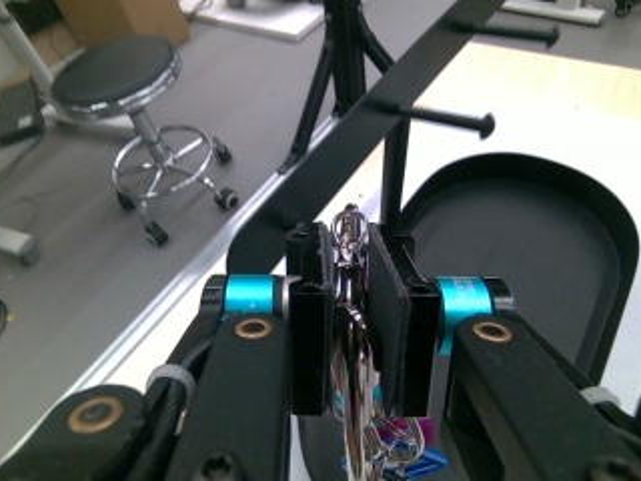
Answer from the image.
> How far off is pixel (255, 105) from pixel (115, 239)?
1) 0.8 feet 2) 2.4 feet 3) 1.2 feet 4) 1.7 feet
2
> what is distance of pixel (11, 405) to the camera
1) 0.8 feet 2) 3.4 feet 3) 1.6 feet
2
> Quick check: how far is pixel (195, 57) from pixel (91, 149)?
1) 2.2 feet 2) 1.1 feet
1
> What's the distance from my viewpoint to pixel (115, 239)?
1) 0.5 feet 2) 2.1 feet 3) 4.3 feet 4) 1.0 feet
3
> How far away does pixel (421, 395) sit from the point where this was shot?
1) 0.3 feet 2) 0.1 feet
1
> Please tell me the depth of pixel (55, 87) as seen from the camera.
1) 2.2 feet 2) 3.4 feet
2
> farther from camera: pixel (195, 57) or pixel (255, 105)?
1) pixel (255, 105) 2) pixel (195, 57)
2
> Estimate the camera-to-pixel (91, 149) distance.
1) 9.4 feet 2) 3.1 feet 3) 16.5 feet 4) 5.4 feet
4
